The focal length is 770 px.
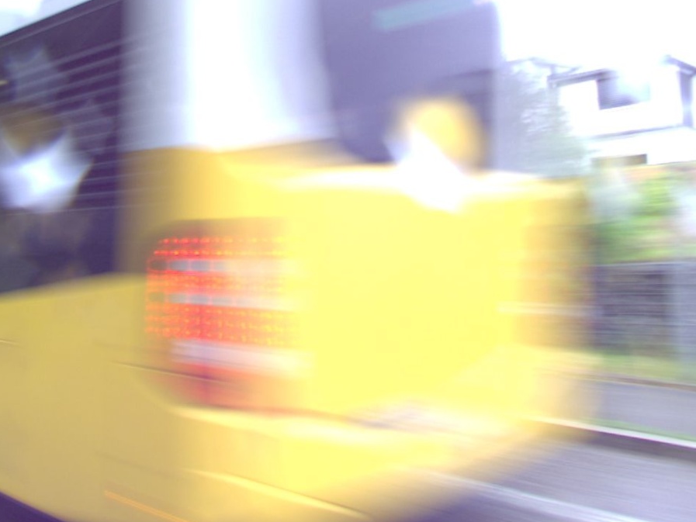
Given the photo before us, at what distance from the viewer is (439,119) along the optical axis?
6.34 ft

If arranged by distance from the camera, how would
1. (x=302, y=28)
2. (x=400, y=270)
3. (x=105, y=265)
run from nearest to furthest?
1. (x=400, y=270)
2. (x=302, y=28)
3. (x=105, y=265)

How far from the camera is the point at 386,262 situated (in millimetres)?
2094

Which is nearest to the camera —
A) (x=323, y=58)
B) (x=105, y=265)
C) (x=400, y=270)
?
(x=400, y=270)

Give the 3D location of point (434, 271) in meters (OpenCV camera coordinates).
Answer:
(0.23, 0.03, 2.05)

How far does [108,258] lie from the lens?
11.2 feet

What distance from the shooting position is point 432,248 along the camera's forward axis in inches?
82.1

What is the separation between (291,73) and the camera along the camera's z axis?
2.34m

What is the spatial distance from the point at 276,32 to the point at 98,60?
92cm

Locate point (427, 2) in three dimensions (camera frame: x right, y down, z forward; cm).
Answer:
(21, -65, 198)

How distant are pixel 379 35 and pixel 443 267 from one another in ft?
2.06

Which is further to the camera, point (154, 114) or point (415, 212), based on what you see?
point (154, 114)

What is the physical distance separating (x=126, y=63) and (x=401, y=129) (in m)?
1.34

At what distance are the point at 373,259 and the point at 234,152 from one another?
681mm

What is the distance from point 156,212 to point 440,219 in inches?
46.2

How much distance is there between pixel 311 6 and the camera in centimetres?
210

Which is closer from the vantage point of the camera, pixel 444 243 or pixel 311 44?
pixel 444 243

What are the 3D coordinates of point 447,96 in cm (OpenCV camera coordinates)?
(26, -42, 201)

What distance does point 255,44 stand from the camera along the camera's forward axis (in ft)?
7.97

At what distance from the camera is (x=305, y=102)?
2079mm

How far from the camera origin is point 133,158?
9.77 ft

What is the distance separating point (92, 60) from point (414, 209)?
63.3 inches

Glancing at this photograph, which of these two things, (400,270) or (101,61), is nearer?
(400,270)
